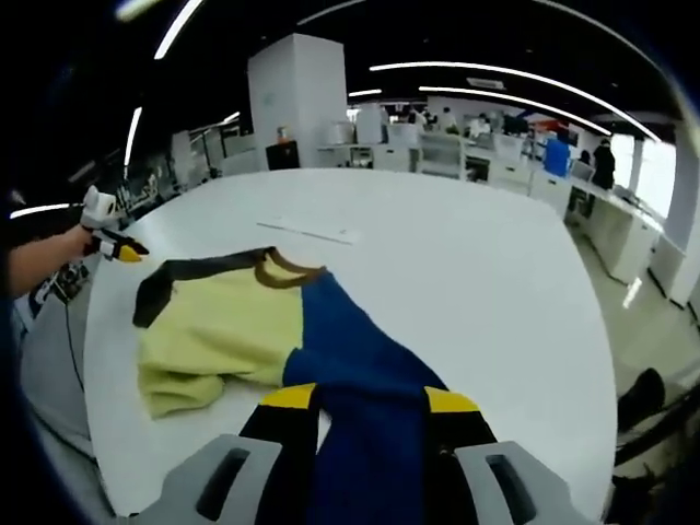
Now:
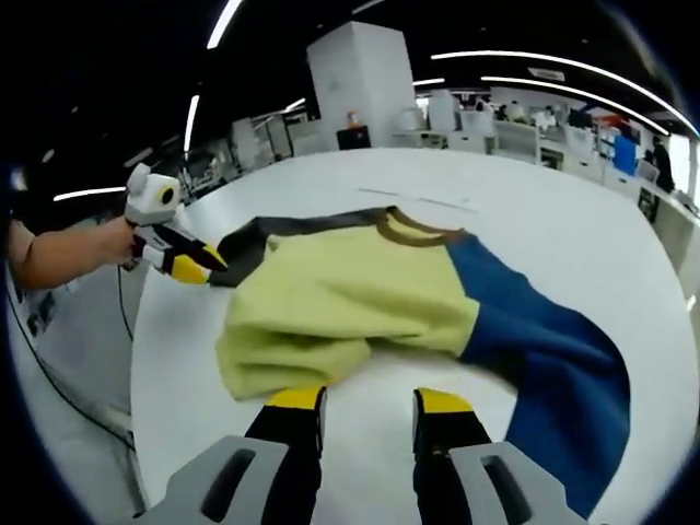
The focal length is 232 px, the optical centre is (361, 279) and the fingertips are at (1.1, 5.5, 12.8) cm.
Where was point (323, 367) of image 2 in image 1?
[195, 395]
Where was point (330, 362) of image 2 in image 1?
[198, 391]
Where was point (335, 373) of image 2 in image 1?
[203, 399]
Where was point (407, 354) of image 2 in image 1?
[250, 385]
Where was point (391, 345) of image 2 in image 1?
[237, 378]
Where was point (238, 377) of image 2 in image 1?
[151, 402]
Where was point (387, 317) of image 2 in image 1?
[232, 358]
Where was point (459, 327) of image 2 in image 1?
[276, 368]
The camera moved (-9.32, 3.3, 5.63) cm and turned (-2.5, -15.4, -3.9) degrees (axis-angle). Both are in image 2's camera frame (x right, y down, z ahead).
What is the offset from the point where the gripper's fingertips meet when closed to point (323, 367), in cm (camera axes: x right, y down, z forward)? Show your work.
Same point in image 1: (195, 395)
Lens distortion: too large to triangulate
Estimated depth: about 14.4 cm
Right of the camera: about -2.5 cm
Down from the camera: about 5.8 cm
Offset = (right, down, depth) - fingertips = (-2.5, 5.8, 14.4) - (1.1, 5.5, 12.8) = (-3.6, 0.3, 1.6) cm
Between the fingers? no
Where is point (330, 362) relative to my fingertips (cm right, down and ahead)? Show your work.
Same point in image 1: (198, 391)
Lens distortion: too large to triangulate
Estimated depth: about 14.7 cm
Right of the camera: about -2.1 cm
Down from the camera: about 5.5 cm
Offset = (right, down, depth) - fingertips = (-2.1, 5.5, 14.7) - (1.1, 5.5, 12.8) = (-3.2, 0.0, 1.9) cm
Between the fingers? no
